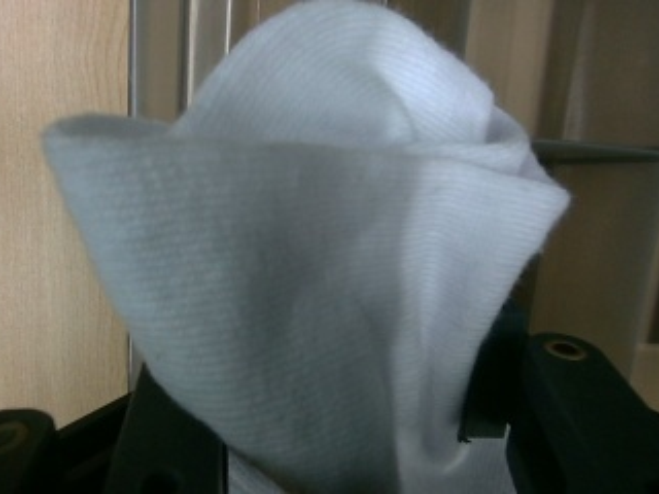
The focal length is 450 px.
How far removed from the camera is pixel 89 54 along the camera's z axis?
0.152 metres

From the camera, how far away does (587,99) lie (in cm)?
17.4

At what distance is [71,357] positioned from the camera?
0.166m

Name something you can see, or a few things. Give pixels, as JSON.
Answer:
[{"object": "white cloth", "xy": [318, 268]}]

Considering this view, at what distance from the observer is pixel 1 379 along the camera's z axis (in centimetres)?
16.3

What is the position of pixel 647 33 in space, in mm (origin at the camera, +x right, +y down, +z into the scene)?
(120, -80, 173)

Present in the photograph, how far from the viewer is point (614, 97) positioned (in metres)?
0.175

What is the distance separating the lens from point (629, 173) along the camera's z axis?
176 mm

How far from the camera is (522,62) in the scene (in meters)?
0.170

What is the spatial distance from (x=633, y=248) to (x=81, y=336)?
216 millimetres

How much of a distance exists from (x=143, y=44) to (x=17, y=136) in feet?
0.180

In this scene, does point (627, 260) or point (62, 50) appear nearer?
point (62, 50)

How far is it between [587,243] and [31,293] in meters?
0.212

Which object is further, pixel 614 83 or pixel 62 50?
pixel 614 83

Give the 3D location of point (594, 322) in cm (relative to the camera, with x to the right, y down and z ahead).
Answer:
(10.6, 3.0, 18.3)

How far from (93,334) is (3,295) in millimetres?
35

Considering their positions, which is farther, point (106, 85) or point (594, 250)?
point (594, 250)

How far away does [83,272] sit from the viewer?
0.162 metres
